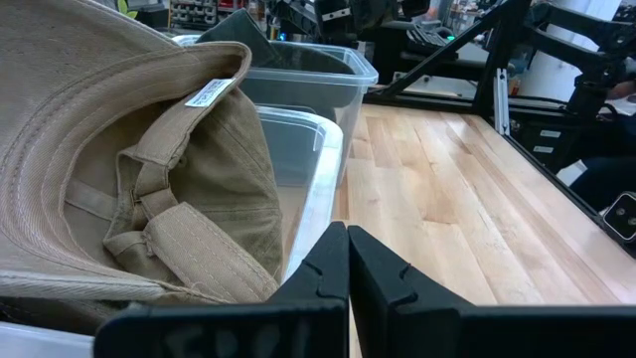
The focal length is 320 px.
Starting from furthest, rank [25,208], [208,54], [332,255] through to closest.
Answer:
[208,54] → [25,208] → [332,255]

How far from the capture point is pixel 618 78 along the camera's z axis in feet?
2.29

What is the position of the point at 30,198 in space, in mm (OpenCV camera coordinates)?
(-135, 7, 148)

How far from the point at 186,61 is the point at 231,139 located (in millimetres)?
54

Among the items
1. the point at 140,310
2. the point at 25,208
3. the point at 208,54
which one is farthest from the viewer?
the point at 208,54

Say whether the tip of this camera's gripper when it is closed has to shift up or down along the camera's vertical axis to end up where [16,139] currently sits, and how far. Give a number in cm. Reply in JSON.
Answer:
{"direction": "up", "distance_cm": 3.9}

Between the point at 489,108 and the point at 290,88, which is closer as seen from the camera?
the point at 290,88

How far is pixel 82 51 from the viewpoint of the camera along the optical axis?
0.540ft

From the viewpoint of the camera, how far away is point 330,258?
0.256 ft

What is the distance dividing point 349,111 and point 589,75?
68.6cm

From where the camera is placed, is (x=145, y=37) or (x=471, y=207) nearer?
(x=145, y=37)

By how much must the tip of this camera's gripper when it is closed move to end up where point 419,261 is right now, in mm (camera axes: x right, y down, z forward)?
(93, 63, 225)

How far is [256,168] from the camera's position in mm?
216

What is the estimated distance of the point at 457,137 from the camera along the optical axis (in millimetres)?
609

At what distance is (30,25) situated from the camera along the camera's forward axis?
15.2 centimetres

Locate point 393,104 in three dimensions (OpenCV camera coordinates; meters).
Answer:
(0.165, -0.177, 0.736)

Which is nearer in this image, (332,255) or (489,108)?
(332,255)

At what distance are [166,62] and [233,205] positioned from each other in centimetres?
9.6

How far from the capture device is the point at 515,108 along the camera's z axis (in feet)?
2.46

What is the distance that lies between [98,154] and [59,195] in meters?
0.03

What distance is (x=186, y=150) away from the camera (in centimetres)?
20.5

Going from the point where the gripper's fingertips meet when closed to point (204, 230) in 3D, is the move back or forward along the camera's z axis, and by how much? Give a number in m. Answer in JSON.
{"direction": "forward", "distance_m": 0.067}

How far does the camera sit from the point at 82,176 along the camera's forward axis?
17.9 centimetres

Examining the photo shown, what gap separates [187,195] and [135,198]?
31mm

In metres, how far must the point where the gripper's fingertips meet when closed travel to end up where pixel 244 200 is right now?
0.12

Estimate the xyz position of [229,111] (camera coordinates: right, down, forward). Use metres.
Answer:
(-0.059, -0.045, 0.206)

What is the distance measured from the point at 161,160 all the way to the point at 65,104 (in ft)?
0.17
